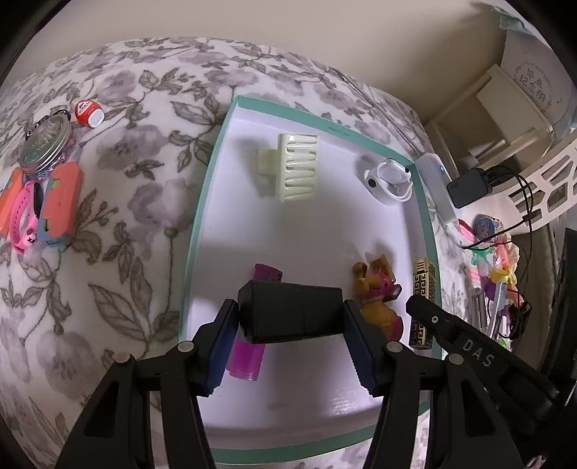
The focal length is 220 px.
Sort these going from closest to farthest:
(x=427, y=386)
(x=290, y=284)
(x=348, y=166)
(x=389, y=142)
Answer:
1. (x=427, y=386)
2. (x=290, y=284)
3. (x=348, y=166)
4. (x=389, y=142)

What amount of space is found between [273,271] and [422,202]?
0.20 metres

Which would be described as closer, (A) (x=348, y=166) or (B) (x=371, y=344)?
(B) (x=371, y=344)

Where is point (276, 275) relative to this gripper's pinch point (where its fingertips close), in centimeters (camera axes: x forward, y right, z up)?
(2.3, -0.8, 1.6)

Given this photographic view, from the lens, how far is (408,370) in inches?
2.39

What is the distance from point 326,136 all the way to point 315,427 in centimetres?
28.1

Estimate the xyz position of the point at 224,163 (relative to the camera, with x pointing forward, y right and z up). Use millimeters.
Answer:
(175, -54, 73)

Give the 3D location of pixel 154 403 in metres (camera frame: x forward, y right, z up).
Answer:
(0.106, -0.094, -0.109)

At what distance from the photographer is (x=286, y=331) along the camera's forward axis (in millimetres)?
96

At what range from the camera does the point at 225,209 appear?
16.5 centimetres

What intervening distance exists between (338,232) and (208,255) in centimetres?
11.3

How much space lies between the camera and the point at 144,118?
0.16 m

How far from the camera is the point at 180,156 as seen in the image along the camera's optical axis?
0.546 feet

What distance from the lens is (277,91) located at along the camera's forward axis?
0.766 ft

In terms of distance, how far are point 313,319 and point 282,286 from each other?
0.02 meters

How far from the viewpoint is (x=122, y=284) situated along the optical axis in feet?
0.41

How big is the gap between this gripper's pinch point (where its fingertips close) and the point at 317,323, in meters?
0.03

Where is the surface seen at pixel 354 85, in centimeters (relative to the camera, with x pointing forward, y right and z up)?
(31.2, 12.3, 29.8)

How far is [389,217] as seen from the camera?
227 millimetres

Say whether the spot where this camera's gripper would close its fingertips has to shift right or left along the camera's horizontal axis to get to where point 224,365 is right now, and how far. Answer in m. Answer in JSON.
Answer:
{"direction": "left", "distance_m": 0.027}

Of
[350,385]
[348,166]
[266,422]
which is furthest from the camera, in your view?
[348,166]

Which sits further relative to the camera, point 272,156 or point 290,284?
point 272,156

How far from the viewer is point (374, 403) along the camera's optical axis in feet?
0.52

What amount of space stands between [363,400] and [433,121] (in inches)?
24.60

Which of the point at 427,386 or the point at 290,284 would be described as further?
the point at 290,284

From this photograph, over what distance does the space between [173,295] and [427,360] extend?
0.499ft

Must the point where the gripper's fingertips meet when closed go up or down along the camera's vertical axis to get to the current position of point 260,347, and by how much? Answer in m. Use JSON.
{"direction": "down", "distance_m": 0.031}
